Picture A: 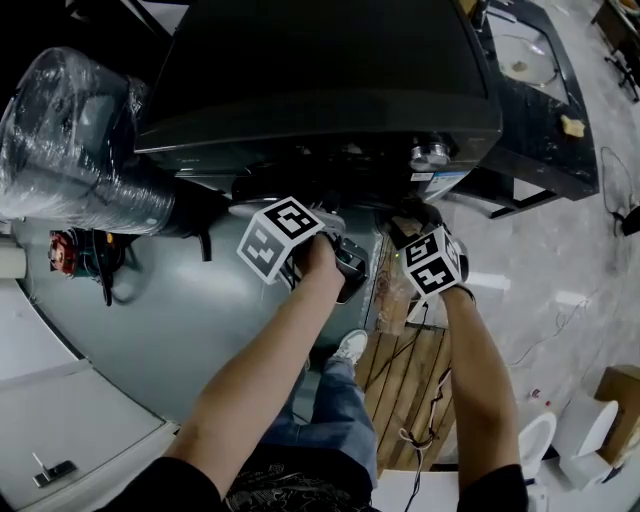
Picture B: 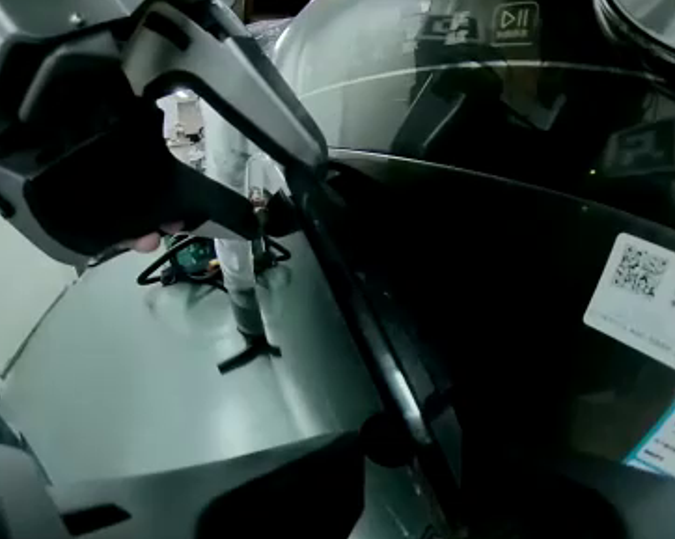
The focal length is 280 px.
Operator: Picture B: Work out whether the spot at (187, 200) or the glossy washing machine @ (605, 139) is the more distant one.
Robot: spot at (187, 200)
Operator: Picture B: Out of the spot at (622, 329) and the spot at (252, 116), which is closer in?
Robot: spot at (622, 329)
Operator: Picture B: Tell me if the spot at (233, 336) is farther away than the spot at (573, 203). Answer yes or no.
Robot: yes
